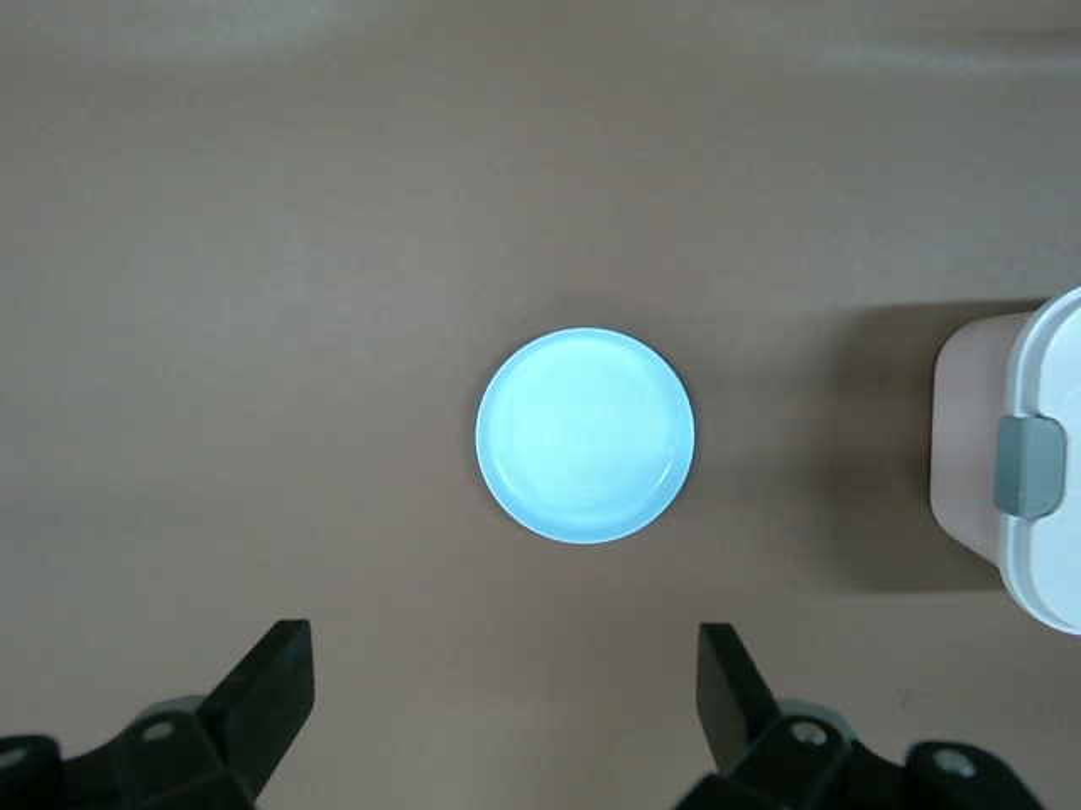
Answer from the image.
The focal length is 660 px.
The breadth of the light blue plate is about 18.8 centimetres.
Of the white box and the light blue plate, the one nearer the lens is the white box.
